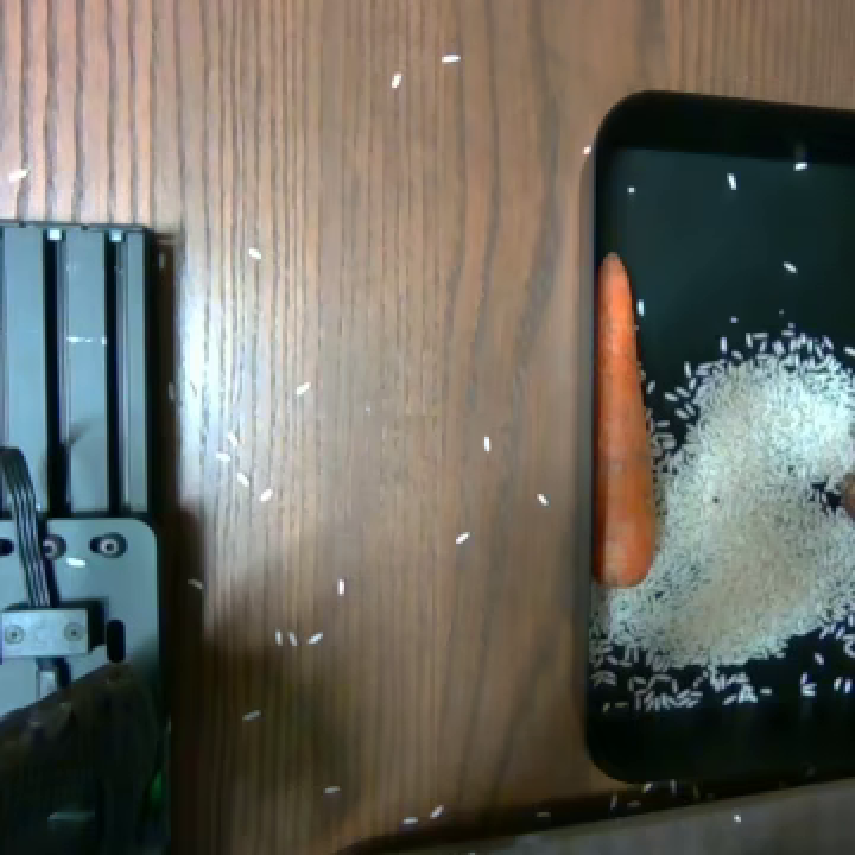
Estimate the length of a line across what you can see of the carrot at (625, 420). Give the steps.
Actual size: about 12.6 cm
Endpoints: (624, 585), (626, 276)
Size in pixels = sqrt((626 - 624)^2 + (585 - 276)^2) = 309 px
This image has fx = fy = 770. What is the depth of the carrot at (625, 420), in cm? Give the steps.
Distance from the camera = focal length * actual size / size in pixels = 770 * 12.6 / 309 = 31.4 cm
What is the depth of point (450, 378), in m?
0.318
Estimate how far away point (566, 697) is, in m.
0.341
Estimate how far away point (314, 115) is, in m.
0.299
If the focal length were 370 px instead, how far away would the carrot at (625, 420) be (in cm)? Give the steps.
Distance from the camera = focal length * actual size / size in pixels = 370 * 12.6 / 309 = 15.1 cm
